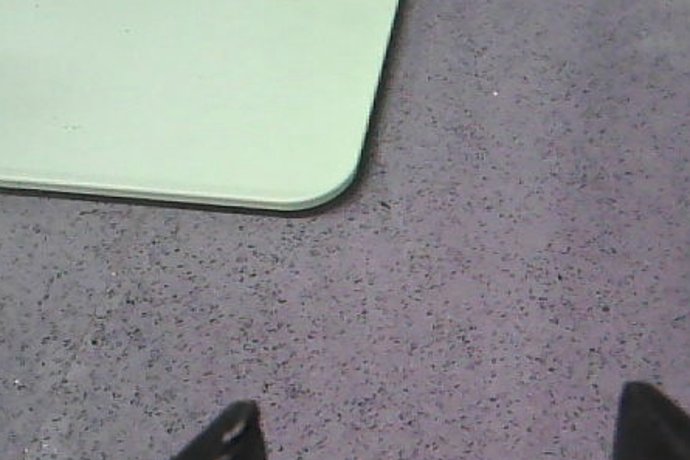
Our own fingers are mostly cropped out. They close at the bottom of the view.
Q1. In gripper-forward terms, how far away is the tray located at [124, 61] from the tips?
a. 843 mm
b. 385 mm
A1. b.

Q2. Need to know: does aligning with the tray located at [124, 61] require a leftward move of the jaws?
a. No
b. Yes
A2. b.

